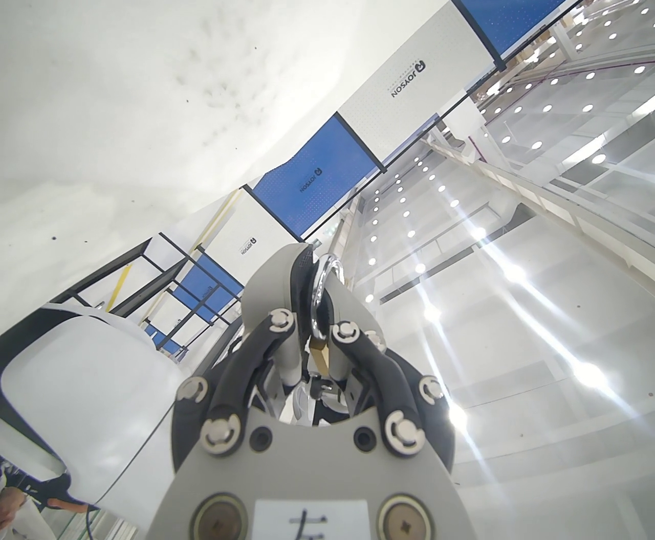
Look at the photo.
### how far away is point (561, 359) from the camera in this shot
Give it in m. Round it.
Around 6.2 m

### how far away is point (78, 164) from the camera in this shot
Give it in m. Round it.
Around 0.1 m

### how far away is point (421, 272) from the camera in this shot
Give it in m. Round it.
Around 9.1 m

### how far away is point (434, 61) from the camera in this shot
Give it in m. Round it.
Around 2.3 m

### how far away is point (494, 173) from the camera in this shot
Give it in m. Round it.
Around 8.8 m

